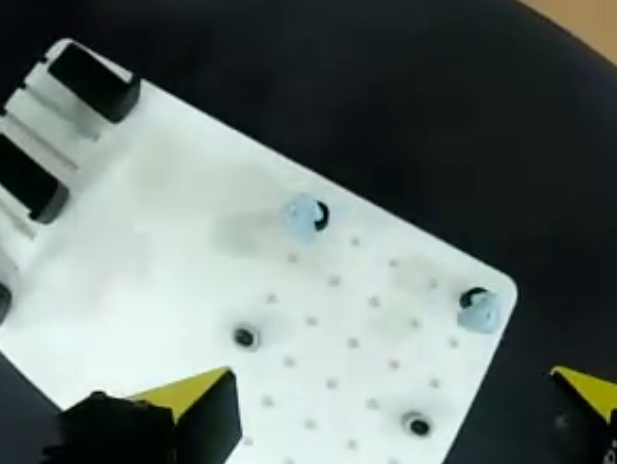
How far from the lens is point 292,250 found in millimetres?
199

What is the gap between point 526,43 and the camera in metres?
0.239

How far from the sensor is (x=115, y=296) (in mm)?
194

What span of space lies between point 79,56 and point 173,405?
0.196 metres

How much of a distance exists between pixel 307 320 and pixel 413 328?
0.046 m

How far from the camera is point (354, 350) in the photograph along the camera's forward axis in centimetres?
18.7

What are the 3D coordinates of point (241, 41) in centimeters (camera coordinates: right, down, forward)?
(-4.2, -10.5, 23.7)

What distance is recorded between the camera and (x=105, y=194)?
207 mm

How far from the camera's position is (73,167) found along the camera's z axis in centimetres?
21.1

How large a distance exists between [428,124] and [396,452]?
160mm

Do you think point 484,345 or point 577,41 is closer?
point 484,345

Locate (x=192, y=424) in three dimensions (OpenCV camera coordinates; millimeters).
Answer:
(-26, 39, 86)

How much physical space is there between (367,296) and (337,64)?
125 millimetres

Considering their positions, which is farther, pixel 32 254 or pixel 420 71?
pixel 420 71

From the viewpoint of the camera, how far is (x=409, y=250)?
0.199 meters

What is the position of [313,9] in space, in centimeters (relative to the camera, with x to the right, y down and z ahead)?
(-0.2, -13.0, 24.4)

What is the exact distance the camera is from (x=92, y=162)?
0.694 ft

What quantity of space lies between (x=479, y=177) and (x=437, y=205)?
2.8cm

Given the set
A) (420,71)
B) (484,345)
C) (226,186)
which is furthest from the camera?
(420,71)

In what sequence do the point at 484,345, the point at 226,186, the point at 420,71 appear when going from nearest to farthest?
the point at 484,345 → the point at 226,186 → the point at 420,71

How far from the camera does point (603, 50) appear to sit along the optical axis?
3.653ft

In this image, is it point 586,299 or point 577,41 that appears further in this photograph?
point 577,41

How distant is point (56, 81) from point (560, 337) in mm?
308
